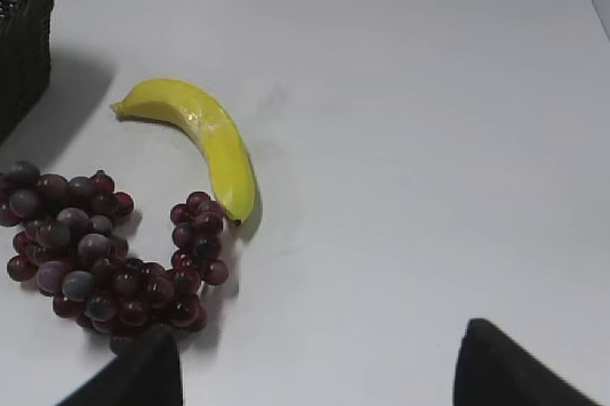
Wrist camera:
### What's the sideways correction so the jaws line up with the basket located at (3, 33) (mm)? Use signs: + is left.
+221

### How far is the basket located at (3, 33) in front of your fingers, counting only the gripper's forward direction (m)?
0.339

